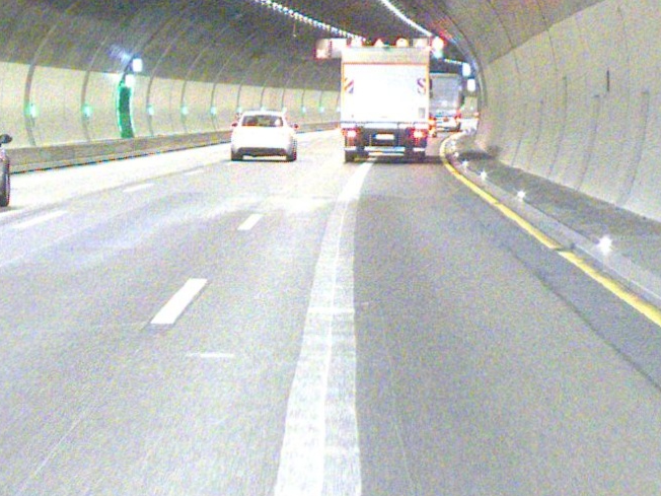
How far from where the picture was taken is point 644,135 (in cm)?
5211

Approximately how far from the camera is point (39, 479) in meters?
14.0

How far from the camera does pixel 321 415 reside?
1693 centimetres

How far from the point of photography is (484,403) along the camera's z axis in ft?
58.0

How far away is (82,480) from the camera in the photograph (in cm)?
1400

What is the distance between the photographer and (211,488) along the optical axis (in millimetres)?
13667

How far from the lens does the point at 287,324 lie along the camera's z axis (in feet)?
77.7

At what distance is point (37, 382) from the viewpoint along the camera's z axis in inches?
732
